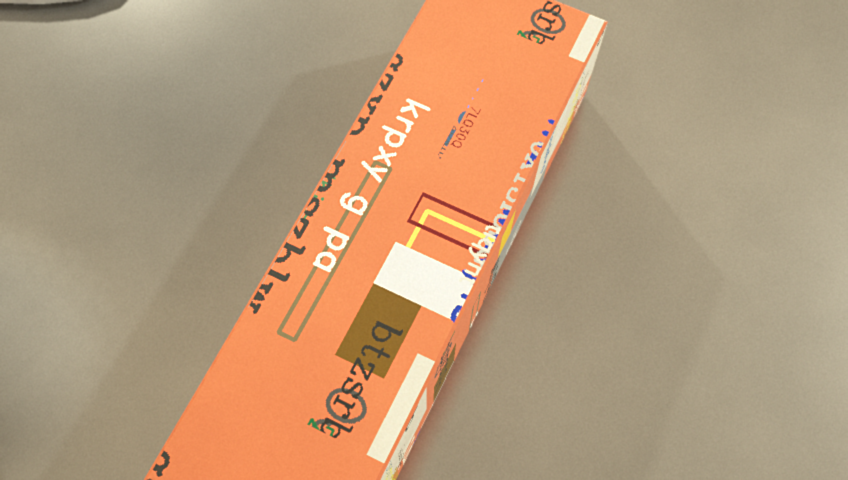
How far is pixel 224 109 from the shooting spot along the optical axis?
283 mm

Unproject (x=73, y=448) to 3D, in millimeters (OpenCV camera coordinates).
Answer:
(-93, 55, 245)

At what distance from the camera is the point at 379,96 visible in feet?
0.787

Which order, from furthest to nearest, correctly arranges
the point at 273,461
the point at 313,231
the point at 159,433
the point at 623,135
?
the point at 623,135
the point at 159,433
the point at 313,231
the point at 273,461

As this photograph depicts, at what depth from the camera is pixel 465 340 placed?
25.6cm

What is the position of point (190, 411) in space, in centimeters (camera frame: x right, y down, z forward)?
(-5.3, 3.9, 21.0)

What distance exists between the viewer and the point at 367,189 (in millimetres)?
230

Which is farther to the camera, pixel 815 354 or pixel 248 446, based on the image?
pixel 815 354

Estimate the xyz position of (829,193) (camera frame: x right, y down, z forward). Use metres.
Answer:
(0.119, -0.014, 0.273)

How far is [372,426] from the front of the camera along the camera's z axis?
208mm

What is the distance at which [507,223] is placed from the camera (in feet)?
0.747

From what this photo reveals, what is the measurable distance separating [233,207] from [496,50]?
8.9cm

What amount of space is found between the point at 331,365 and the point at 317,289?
0.019 m

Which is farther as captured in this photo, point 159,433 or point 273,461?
point 159,433

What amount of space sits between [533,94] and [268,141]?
85mm

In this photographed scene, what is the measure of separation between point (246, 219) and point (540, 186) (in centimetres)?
8.6

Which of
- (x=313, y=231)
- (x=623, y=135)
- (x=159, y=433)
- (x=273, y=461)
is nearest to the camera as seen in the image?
(x=273, y=461)

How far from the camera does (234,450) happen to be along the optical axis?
207 millimetres

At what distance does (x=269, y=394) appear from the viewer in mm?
211

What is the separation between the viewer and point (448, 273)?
22.2 cm

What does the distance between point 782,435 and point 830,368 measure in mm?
24

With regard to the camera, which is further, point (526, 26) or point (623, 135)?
point (623, 135)

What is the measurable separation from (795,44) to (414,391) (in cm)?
17.3
